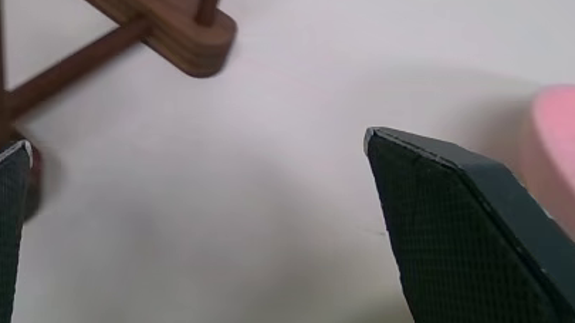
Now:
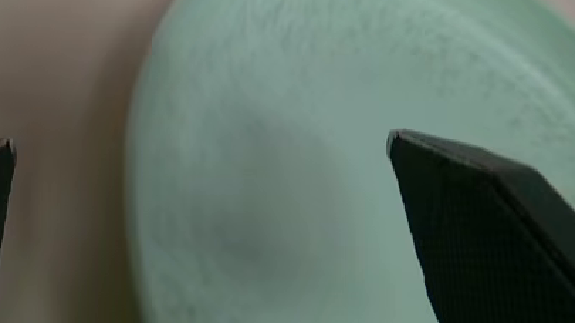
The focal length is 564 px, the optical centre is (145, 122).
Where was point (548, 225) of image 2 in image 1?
on the gripper
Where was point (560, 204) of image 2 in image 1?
on the gripper
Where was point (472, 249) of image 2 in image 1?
on the gripper
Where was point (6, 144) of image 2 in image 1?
on the gripper
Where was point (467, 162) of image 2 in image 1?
on the gripper
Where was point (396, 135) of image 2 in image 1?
on the gripper
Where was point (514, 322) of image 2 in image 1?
on the gripper
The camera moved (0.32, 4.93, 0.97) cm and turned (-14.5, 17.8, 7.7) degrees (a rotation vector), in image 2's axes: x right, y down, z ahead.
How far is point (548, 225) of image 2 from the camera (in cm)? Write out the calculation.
In image 1: it moves with the camera, so can't triangulate
Estimated depth ≈ 6.5 cm
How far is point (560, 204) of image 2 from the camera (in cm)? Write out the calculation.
In image 1: it moves with the camera, so can't triangulate
Estimated depth ≈ 6.9 cm
